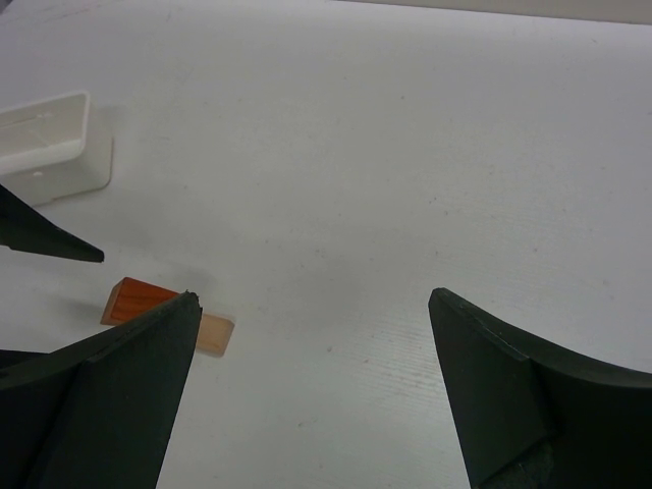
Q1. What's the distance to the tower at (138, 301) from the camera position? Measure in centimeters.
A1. 28 cm

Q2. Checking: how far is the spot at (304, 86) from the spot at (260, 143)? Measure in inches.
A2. 4 in

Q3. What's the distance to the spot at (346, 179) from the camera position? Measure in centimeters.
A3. 42 cm

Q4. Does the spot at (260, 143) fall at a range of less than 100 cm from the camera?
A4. Yes

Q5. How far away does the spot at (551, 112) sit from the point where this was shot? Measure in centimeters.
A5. 42 cm

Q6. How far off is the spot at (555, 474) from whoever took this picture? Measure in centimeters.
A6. 7 cm

